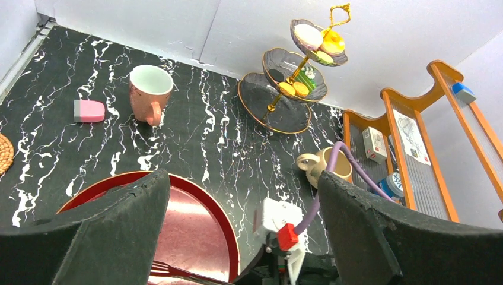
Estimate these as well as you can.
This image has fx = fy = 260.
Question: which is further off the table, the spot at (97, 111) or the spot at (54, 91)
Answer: The spot at (97, 111).

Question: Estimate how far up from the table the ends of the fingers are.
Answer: 34.7 centimeters.

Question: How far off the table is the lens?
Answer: 46.5 centimeters.

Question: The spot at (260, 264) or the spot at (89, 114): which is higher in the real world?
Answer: The spot at (260, 264).

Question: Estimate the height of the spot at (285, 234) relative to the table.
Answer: 27.3 centimeters.

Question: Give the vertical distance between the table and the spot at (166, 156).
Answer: 0.0 centimeters.

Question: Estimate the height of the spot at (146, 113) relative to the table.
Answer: 4.7 centimeters.

